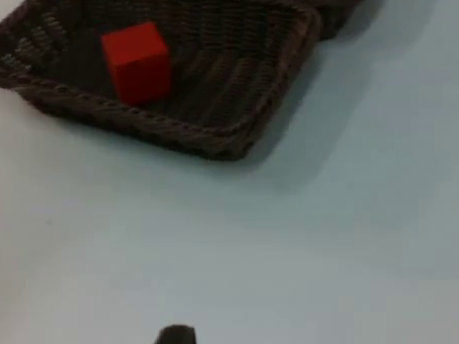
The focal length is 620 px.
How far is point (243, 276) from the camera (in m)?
0.463
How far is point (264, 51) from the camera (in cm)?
60.5
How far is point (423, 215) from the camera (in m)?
0.487
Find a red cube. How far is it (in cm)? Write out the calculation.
Location: (137, 55)
Endpoints: (129, 27), (150, 100)
Apparent size = √((150 - 129)² + (100 - 27)²) = 76 px
Actual size ≈ 6.9 cm
Depth = focal length · actual size / apparent size = 620 · 6.9 / 76 = 56.3 cm
